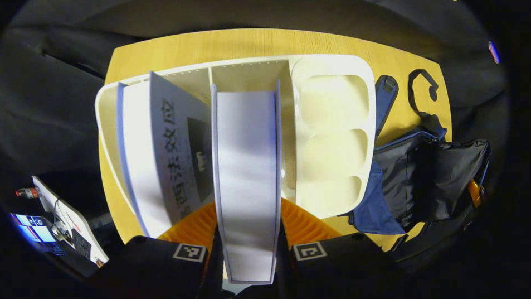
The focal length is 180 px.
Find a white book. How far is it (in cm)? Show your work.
Location: (245, 122)
Endpoints: (214, 184), (281, 183)
Apparent span = sqrt((281 - 214)^2 + (184 - 183)^2) = 67 px
Physical span: about 4.0 cm
Distance = focal length * physical span / apparent span = 180 * 4.0 / 67 = 10.7 cm
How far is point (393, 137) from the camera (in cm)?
32.6
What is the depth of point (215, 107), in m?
0.103
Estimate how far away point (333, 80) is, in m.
0.173
